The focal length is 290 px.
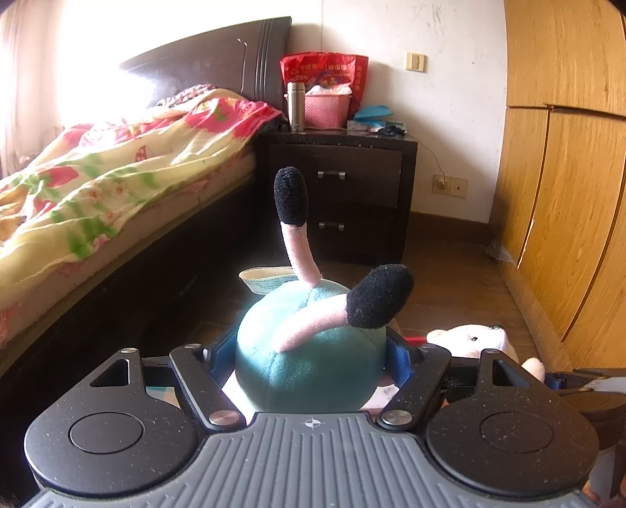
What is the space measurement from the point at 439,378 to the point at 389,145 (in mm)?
896

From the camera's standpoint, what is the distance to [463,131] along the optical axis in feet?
3.509

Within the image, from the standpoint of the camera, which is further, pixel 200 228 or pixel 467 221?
pixel 467 221

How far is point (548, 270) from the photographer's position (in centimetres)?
66.0

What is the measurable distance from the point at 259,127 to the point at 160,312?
26.67 inches

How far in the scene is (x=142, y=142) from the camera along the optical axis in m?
0.719

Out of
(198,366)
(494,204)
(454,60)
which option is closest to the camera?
(198,366)

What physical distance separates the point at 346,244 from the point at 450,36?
3.439ft

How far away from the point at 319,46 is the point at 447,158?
765 millimetres

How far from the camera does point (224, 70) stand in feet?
3.520

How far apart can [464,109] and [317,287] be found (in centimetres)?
131.4

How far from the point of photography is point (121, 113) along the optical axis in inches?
40.07

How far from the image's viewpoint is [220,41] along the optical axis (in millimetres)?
1023

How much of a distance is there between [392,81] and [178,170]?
0.976m

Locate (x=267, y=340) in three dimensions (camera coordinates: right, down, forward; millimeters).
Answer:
(-16, 28, 105)

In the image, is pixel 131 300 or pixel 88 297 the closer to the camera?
pixel 88 297

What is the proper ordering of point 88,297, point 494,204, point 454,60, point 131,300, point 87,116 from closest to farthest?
point 88,297, point 131,300, point 454,60, point 494,204, point 87,116

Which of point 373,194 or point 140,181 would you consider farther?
point 373,194

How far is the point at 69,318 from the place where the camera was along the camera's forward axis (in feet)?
1.174

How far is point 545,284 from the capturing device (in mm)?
668

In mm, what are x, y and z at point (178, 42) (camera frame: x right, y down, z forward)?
(-681, -1145, 1059)

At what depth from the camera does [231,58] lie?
41.06 inches

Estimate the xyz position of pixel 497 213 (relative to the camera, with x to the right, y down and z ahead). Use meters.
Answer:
(0.831, -0.227, 1.108)
